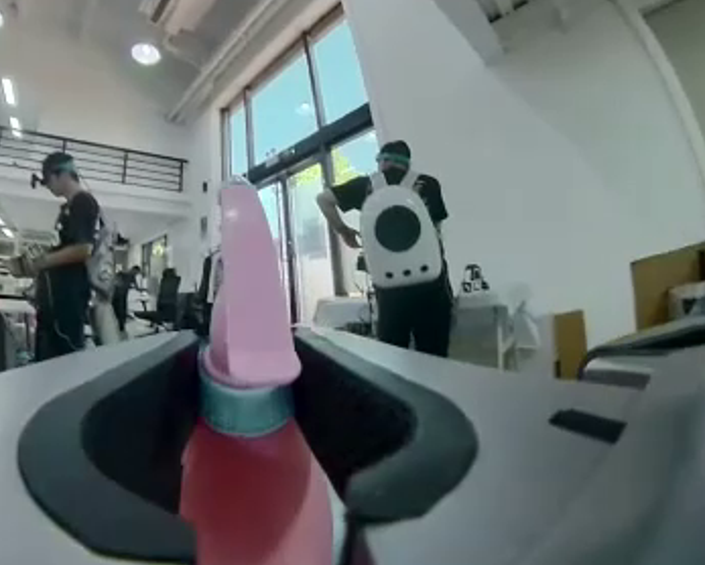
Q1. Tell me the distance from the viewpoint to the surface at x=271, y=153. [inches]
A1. Approx. 161 in

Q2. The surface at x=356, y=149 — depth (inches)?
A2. Approx. 128 in

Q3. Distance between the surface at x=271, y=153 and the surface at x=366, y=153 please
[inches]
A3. Approx. 66 in

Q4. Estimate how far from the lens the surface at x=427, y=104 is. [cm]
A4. Approx. 239 cm

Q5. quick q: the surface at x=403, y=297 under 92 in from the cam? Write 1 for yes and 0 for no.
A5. 1

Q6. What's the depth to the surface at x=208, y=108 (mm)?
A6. Approx. 4681 mm

